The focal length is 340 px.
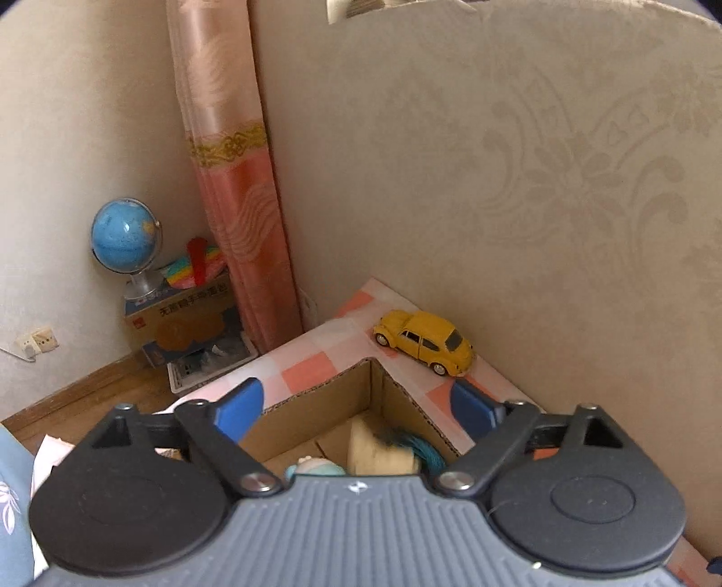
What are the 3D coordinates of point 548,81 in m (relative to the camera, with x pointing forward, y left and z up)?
(0.170, -0.134, 0.156)

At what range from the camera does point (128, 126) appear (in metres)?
0.710

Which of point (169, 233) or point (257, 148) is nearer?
point (257, 148)

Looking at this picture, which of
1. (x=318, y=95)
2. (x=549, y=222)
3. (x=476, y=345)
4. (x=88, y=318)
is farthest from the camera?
(x=88, y=318)

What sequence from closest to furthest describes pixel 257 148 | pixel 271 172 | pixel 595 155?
pixel 595 155 → pixel 257 148 → pixel 271 172

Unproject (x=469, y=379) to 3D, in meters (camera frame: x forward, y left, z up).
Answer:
(0.333, -0.118, -0.079)

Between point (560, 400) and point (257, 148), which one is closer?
point (560, 400)

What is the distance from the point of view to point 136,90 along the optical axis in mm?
665

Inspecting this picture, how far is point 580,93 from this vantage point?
0.155 m

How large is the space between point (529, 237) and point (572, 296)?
61 mm

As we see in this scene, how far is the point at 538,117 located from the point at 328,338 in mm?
319

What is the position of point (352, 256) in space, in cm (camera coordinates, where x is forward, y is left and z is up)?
(53.6, 0.8, 7.5)

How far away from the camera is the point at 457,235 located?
0.323 m

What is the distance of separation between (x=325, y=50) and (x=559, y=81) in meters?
0.325

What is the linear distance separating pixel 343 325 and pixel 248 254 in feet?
1.293

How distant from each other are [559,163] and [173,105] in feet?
3.325

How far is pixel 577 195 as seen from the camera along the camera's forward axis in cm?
19.6

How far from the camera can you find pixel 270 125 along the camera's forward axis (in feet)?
1.993

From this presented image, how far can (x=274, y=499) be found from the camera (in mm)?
54

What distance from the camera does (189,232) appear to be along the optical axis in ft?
3.250

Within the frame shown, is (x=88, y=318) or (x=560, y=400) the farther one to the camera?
(x=88, y=318)

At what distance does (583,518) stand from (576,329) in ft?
0.805

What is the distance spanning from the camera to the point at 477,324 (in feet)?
1.139
